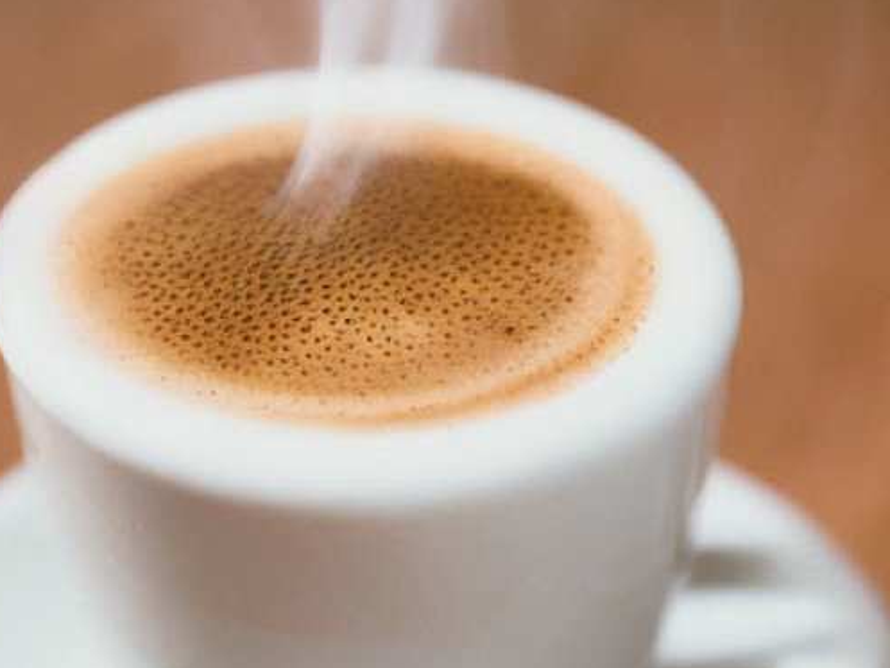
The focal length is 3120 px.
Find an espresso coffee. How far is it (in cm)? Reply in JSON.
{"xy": [360, 276], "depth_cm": 32.9}
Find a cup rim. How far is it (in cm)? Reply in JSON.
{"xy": [394, 448], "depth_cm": 29.9}
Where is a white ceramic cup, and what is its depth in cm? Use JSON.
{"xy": [384, 538], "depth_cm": 29.7}
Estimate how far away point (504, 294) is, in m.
0.33
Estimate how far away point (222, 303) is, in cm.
32.6
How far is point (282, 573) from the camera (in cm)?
30.2
